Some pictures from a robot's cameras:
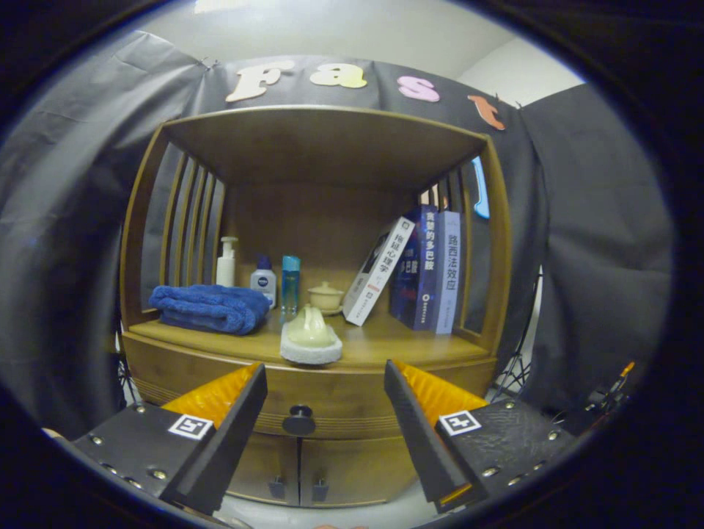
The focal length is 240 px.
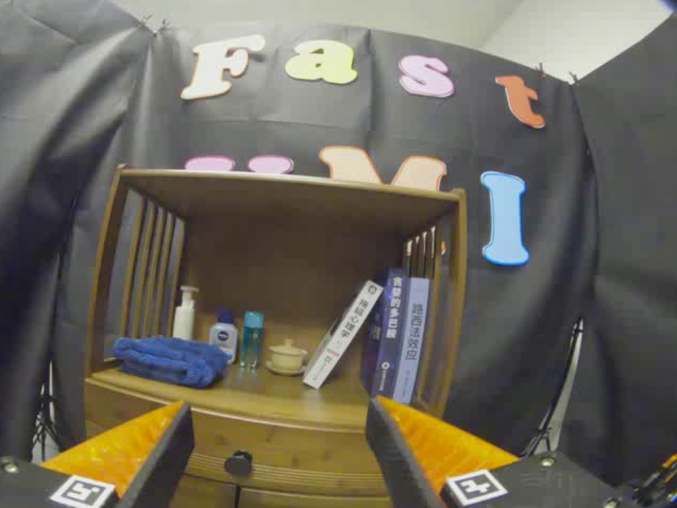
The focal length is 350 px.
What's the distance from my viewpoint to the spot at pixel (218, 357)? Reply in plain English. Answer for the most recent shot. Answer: About 58.1 centimeters.
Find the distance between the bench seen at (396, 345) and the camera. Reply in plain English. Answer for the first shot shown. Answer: Maybe 34.2 centimeters.
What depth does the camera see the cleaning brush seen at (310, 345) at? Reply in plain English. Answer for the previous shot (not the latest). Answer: The camera is 25.2 centimeters from the cleaning brush seen at (310, 345).
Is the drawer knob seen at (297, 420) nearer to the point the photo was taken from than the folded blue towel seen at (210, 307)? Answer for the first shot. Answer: yes
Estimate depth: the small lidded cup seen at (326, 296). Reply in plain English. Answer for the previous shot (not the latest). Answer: Estimated at 50.3 centimeters.
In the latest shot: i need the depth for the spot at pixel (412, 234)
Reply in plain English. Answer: About 73.6 centimeters.
